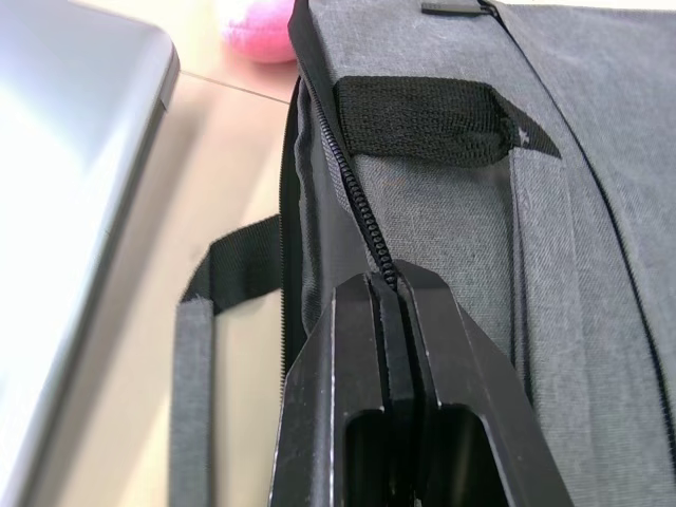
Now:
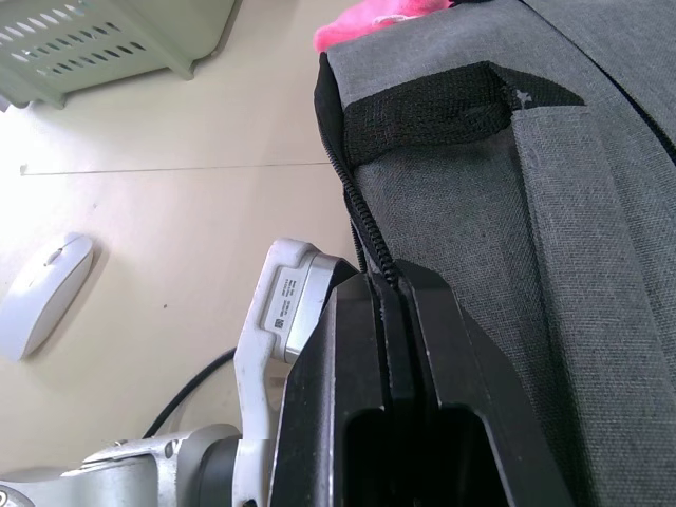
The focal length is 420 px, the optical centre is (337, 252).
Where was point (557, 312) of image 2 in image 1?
moved
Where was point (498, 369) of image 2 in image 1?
on the gripper
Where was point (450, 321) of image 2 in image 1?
on the gripper
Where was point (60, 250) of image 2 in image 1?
out of view
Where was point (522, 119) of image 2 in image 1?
moved
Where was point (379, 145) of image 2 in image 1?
moved
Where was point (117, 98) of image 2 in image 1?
out of view
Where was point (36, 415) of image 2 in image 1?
out of view
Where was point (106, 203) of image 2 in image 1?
out of view
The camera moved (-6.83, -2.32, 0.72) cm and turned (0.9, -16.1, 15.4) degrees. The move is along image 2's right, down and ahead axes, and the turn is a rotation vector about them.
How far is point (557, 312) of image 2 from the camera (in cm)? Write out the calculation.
Match in image 1: it moved, so can't triangulate
Depth by eye ≈ 8.7 cm
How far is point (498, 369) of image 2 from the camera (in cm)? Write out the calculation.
Match in image 1: it moves with the camera, so can't triangulate
Depth by eye ≈ 6.2 cm
